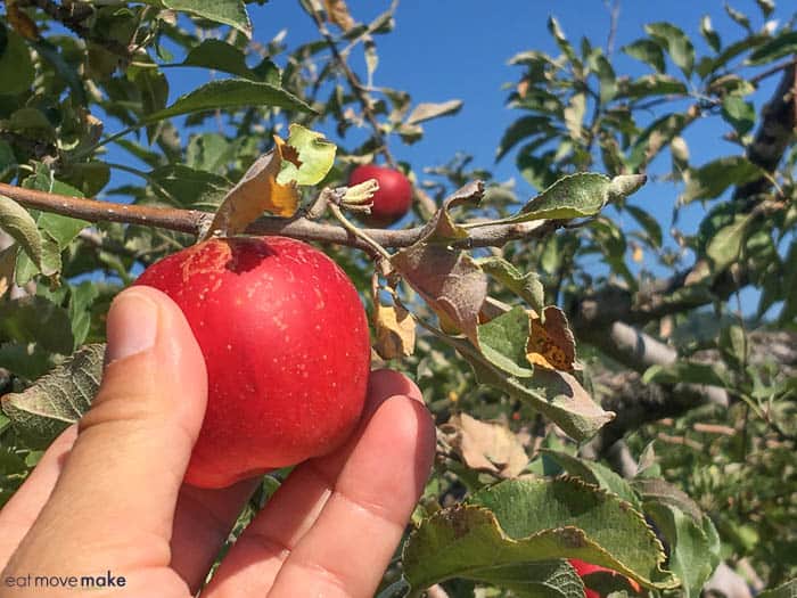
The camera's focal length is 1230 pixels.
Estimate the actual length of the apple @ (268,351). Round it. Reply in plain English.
A ruler laid along the apple @ (268,351) would read about 3 inches.
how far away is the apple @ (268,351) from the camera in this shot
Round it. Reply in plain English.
Seen from the camera, the apple @ (268,351) lies at a depth of 14 inches.
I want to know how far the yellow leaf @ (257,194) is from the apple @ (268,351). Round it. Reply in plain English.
The estimated distance from the apple @ (268,351) to the yellow leaf @ (257,194) is 2 inches.
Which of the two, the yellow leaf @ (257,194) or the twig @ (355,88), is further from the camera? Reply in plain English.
Comparing how far the yellow leaf @ (257,194) and the twig @ (355,88) are from the camera, the farther is the twig.
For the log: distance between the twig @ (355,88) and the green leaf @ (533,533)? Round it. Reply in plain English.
The Euclidean distance from the twig @ (355,88) to the green leaf @ (533,533) measures 26 inches.
